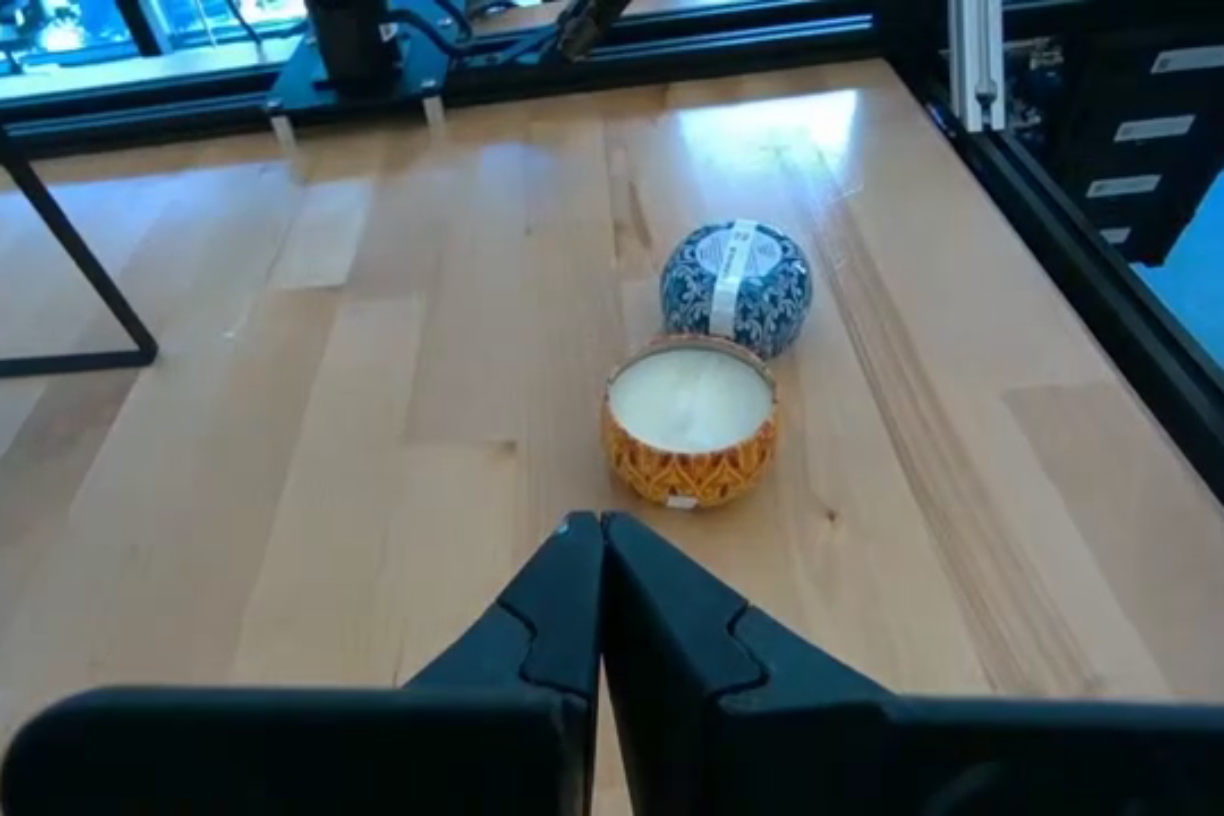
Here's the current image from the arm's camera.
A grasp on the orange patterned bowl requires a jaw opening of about 0.06m.
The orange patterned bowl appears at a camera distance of 0.25m.
